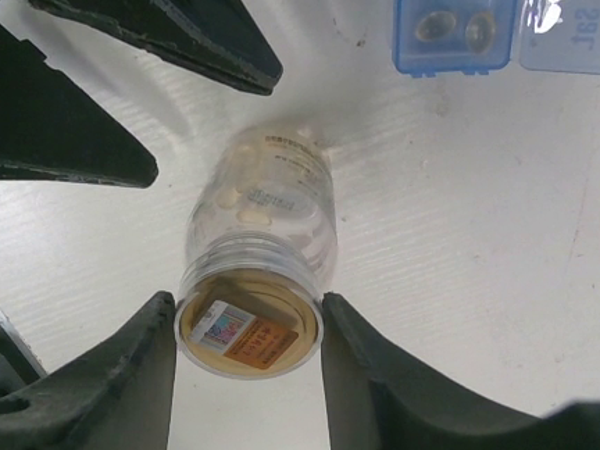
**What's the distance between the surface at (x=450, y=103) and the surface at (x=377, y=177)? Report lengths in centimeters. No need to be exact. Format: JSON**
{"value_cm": 4}

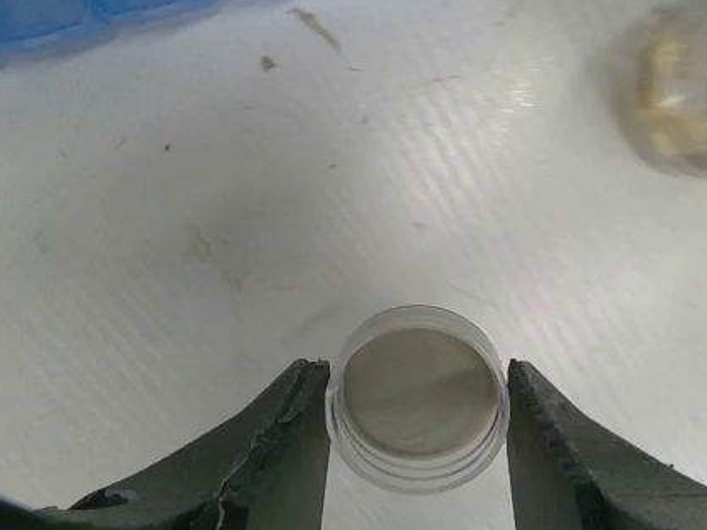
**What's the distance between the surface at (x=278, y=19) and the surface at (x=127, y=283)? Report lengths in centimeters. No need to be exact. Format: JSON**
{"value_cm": 8}

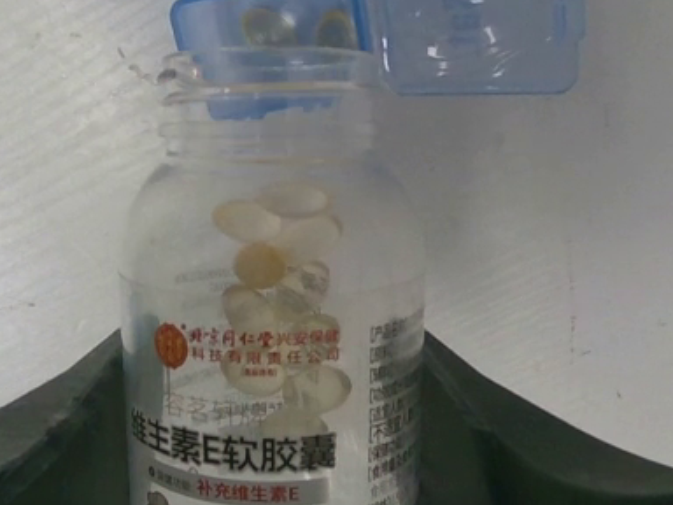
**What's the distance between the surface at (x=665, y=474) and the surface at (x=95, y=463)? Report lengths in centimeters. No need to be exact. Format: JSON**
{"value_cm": 7}

